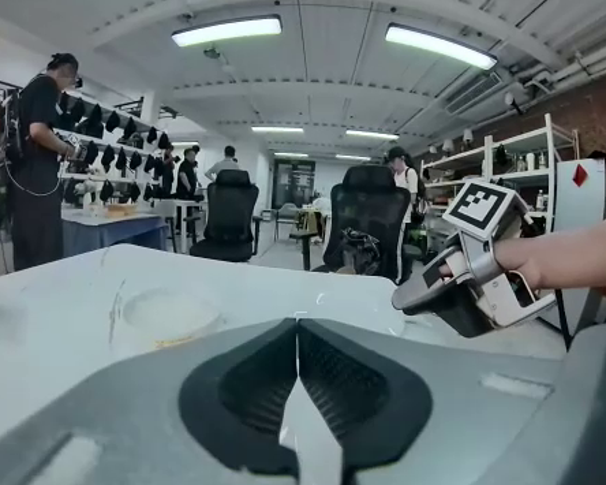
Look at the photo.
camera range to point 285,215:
4.22 m
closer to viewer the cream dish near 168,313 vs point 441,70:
the cream dish near 168,313
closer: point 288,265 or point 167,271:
point 167,271
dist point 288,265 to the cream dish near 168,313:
2.65 m
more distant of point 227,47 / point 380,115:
point 380,115
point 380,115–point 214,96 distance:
3.53 m
